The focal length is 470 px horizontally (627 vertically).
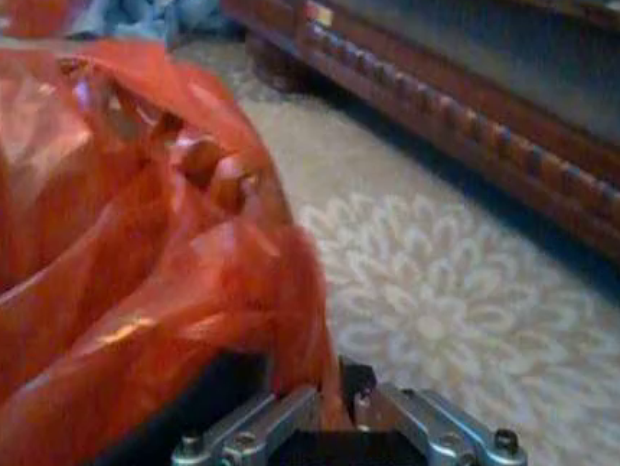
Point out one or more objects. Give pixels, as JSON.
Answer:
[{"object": "bag", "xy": [58, 260]}]

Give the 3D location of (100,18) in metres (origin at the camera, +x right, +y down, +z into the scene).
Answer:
(-0.450, -0.346, 0.994)

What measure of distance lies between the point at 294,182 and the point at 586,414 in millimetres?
432

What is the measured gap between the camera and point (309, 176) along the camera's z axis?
73.1 centimetres

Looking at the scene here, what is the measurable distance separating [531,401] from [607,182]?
0.646 feet

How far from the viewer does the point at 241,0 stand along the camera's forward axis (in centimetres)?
90.5

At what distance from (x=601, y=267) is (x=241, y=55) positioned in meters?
0.761

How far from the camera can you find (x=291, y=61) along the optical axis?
0.901 m

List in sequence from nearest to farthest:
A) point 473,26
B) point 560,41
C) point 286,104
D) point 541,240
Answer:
point 560,41, point 473,26, point 541,240, point 286,104

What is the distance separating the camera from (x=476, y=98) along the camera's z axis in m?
0.597

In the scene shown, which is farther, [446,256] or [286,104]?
[286,104]

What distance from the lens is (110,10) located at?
101.8 centimetres

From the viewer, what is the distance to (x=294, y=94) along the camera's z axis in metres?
0.926

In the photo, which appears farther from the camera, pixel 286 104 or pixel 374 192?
pixel 286 104

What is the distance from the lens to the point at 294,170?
28.96 inches

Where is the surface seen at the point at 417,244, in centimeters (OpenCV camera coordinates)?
(14.5, 1.2, 63.7)

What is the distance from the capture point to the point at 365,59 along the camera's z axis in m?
0.708

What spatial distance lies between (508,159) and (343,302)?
24.3cm
